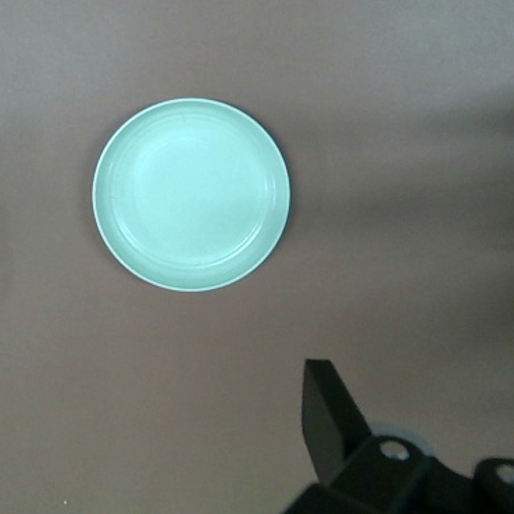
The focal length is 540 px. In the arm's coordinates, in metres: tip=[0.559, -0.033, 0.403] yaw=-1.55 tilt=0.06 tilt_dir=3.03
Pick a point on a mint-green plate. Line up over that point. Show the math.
Mint-green plate: pixel (192, 179)
Going straight down, the gripper lands at: (172, 190)
Error right in the picture: about 0.020 m
Error up in the picture: about 0.012 m
Picture right, in the arm's axes = (cos(yaw), sin(yaw)) = (cos(-1.55), sin(-1.55)) = (0.021, -1.000)
Picture up, in the arm's axes = (-sin(yaw), cos(yaw)) = (1.000, 0.021)
Move = error right * picture right + error up * picture up = 0.020 * (0.021, -1.000) + 0.012 * (1.000, 0.021) = (0.012, -0.020) m
Target = tip + move = (0.559, -0.033) + (0.012, -0.020) = (0.571, -0.053) m
Length of the move = sqrt(0.012^2 + (-0.020)^2) = 0.023 m
Lined up before moving (within 0.02 m)? 0.023 >= 0.02, so no
